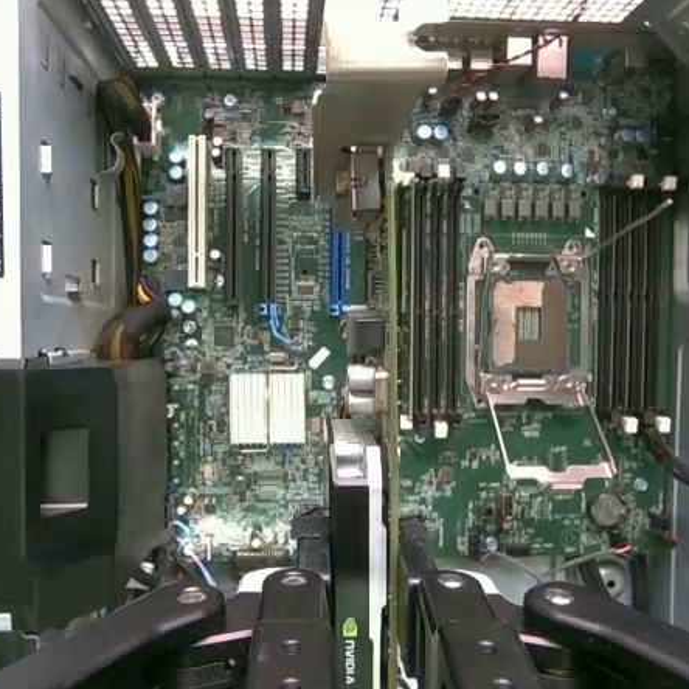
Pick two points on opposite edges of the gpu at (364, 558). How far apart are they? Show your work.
Actual size ≈ 1.2 cm
Edges: (331, 558), (385, 558)
Apparent size = 385 - 331 = 54 px
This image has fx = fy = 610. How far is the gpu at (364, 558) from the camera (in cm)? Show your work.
Distance from the camera = focal length * actual size / apparent size = 610 * 1.2 / 54 = 13.6 cm
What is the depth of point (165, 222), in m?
0.357
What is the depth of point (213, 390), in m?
0.362
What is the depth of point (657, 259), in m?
0.373
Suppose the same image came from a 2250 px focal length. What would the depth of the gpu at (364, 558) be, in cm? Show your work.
Distance from the camera = focal length * actual size / apparent size = 2250 * 1.2 / 54 = 50.0 cm
